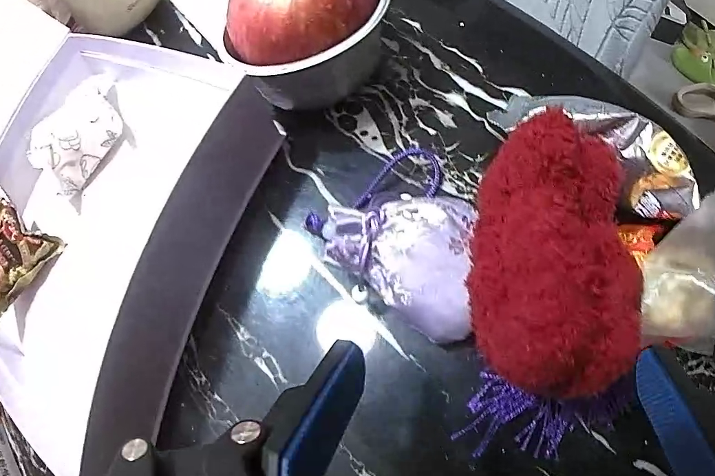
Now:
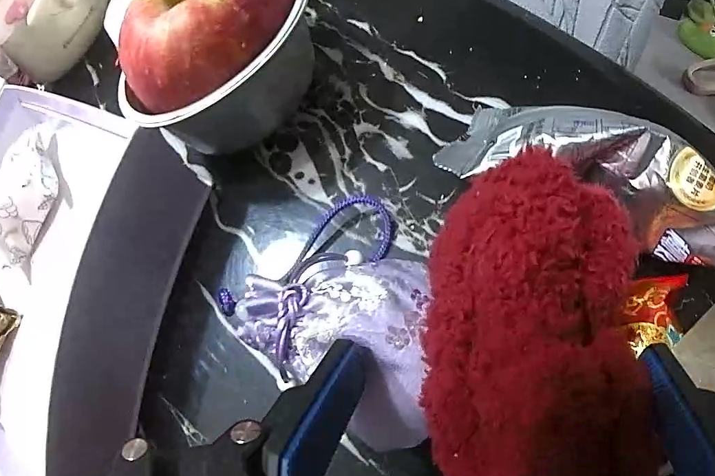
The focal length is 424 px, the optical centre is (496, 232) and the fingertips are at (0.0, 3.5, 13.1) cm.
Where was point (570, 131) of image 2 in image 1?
[582, 110]
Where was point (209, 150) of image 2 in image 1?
[288, 106]
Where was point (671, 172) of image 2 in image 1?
[650, 148]
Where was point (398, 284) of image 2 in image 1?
[452, 210]
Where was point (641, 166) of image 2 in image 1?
[629, 141]
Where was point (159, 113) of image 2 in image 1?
[269, 65]
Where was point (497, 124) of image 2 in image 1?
[523, 106]
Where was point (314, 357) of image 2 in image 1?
[394, 263]
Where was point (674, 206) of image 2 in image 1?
[652, 172]
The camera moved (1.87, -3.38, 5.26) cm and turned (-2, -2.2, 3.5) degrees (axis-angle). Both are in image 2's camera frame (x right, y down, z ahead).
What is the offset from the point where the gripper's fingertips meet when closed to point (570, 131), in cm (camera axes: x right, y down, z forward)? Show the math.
Same point in image 1: (582, 110)
Lens distortion: too large to triangulate
Estimated depth: about 13.3 cm
Right of the camera: about 2.4 cm
Down from the camera: about -3.3 cm
From the fingertips = (right, down, depth) - fingertips = (2.4, -3.3, 13.3) - (0.0, 3.5, 13.1) = (2.4, -6.8, 0.2) cm
Between the fingers? no
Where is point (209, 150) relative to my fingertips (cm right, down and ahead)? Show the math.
Same point in image 1: (288, 106)
Lens distortion: too large to triangulate
Estimated depth: about 15.6 cm
Right of the camera: about -12.9 cm
Down from the camera: about -3.7 cm
From the fingertips = (right, down, depth) - fingertips = (-12.9, -3.7, 15.6) - (0.0, 3.5, 13.1) = (-12.9, -7.2, 2.5) cm
Between the fingers? no
